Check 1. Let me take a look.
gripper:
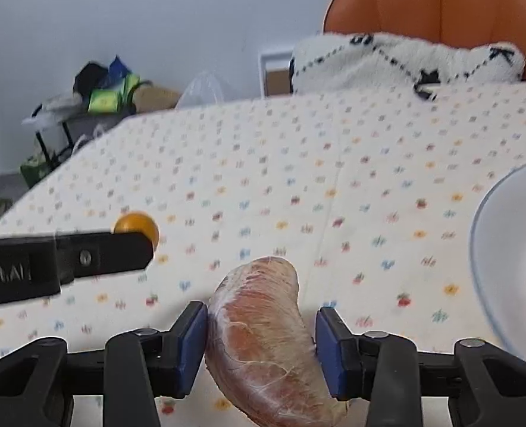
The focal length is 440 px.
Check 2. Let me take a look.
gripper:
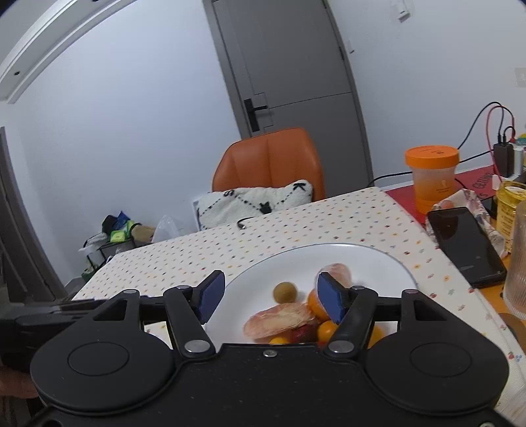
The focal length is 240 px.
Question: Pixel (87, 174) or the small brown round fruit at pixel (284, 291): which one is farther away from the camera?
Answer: pixel (87, 174)

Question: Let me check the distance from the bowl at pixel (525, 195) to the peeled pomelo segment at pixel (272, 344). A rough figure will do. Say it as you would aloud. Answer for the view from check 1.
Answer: seventeen centimetres

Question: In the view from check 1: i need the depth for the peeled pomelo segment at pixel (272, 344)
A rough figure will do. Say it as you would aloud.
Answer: twelve centimetres

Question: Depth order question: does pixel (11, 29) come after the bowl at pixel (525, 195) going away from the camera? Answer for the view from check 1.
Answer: yes

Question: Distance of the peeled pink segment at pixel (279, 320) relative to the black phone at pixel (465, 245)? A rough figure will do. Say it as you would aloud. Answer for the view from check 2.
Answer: twenty-five centimetres

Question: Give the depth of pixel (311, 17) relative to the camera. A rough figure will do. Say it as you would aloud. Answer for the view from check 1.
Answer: one hundred sixty centimetres

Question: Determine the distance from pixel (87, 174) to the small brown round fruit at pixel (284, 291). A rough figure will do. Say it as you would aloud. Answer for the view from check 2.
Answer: two hundred twenty-three centimetres

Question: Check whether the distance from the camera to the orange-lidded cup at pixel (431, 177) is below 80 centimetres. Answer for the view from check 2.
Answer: yes

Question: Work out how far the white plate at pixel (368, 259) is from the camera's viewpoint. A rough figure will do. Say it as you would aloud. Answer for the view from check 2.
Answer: twenty-six centimetres

